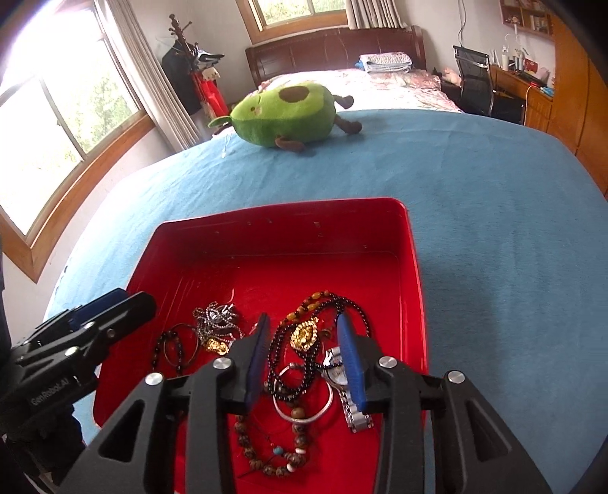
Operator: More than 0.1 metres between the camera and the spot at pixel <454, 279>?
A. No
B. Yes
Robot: B.
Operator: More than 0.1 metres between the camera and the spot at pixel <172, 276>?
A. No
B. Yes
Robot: B.
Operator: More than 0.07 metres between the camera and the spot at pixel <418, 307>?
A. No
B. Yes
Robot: B.
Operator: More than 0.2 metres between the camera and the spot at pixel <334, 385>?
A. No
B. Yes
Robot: A.
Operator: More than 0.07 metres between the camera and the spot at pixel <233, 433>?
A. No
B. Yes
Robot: B.
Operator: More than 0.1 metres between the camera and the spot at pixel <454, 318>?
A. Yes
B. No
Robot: A.
